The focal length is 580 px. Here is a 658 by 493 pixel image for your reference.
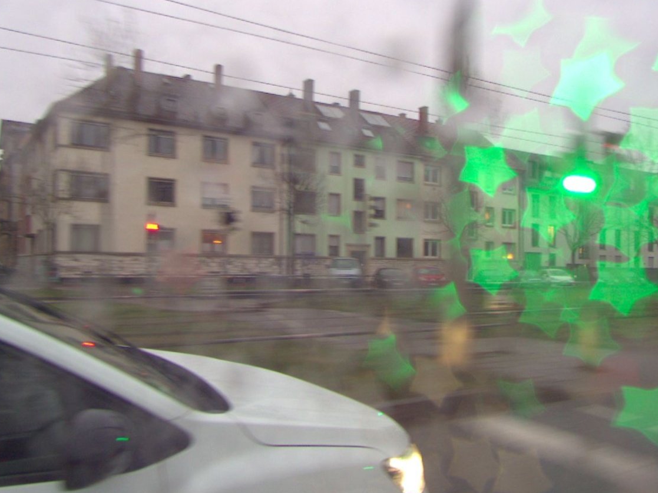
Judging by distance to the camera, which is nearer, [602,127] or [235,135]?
[602,127]

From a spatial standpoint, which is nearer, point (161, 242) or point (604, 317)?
point (604, 317)

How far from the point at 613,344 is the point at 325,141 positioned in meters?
36.3

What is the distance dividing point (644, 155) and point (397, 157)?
21.4 m

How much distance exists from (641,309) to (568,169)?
11.0m

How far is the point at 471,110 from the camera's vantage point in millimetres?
7007

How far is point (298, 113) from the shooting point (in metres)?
8.55

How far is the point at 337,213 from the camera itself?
4561 cm

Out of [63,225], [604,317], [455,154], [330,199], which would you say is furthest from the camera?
[330,199]

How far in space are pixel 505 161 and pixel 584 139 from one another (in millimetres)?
51496

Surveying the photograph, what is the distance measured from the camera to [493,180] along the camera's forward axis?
5608 centimetres

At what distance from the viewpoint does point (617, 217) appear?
225ft

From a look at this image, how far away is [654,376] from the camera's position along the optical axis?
7.76 m

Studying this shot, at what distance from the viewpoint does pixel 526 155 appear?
59553 mm

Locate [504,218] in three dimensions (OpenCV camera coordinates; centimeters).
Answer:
(1674, -260, 5721)

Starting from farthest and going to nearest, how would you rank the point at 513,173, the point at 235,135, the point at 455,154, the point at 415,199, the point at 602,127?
the point at 513,173 > the point at 415,199 > the point at 235,135 > the point at 602,127 > the point at 455,154

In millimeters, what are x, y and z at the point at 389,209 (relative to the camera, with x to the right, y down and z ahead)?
(4897, -2926, 48682)

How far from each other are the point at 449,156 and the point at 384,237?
41425mm

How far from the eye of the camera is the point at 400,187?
49458 millimetres

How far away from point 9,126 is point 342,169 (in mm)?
40479

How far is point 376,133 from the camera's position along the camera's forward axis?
50.0m

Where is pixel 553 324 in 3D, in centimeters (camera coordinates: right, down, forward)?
(457, 153, 1226)
